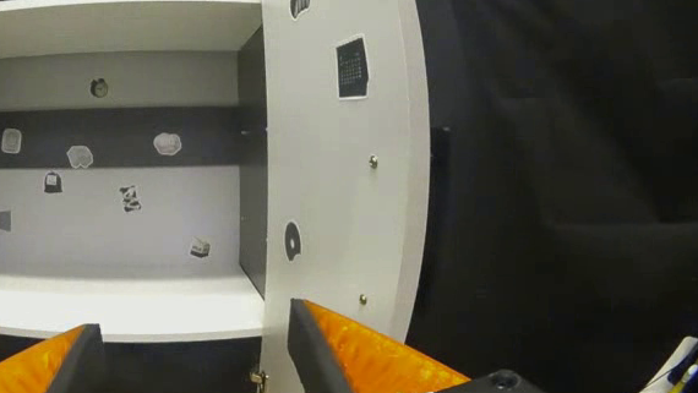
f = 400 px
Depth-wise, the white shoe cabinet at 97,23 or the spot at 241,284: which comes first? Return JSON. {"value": "white shoe cabinet at 97,23"}
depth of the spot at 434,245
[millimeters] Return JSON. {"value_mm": 1025}
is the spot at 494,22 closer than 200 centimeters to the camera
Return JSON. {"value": true}
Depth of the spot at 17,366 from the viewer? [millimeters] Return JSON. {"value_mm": 79}
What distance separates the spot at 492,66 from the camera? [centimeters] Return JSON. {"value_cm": 101.6}
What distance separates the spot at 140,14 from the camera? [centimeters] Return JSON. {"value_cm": 36.6}
